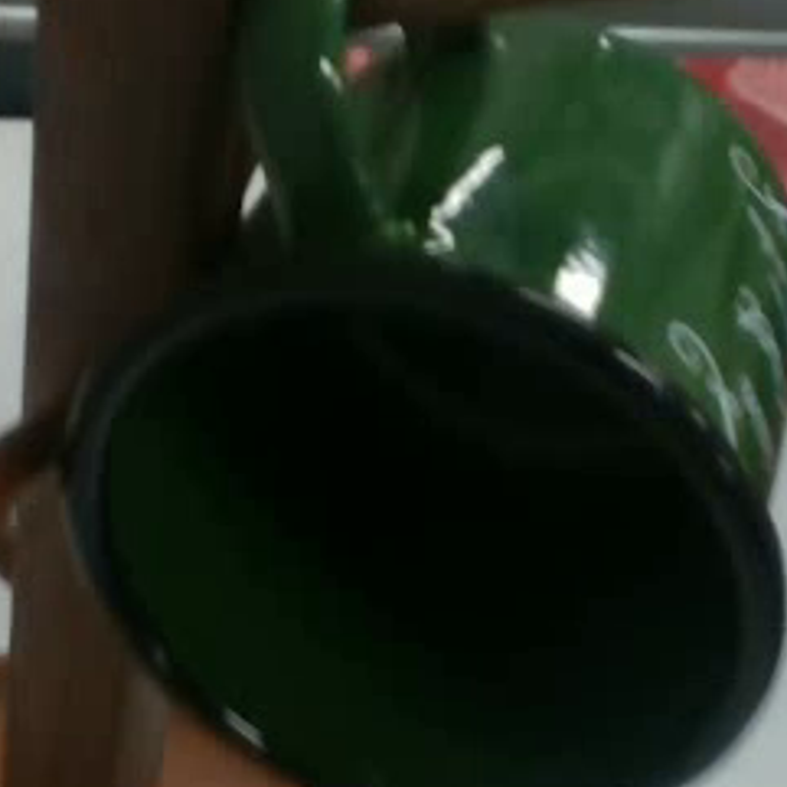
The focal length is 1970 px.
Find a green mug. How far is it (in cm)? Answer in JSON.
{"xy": [422, 488], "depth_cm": 31.3}
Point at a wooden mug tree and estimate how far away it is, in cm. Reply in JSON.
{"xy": [60, 778], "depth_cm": 35.9}
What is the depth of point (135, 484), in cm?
26.2
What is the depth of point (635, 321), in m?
0.229
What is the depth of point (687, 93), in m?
0.269
